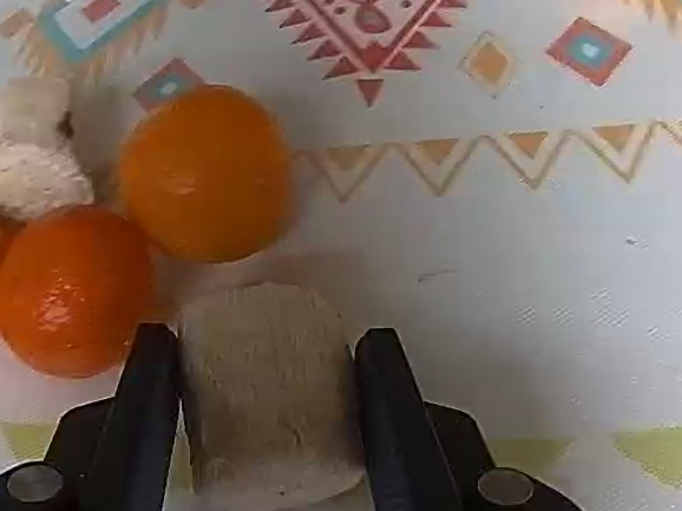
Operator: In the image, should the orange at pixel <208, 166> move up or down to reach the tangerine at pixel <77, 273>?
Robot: down
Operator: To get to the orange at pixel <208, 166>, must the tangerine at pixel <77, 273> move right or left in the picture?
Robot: right
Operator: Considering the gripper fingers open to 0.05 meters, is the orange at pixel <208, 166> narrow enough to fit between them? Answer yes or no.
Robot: yes
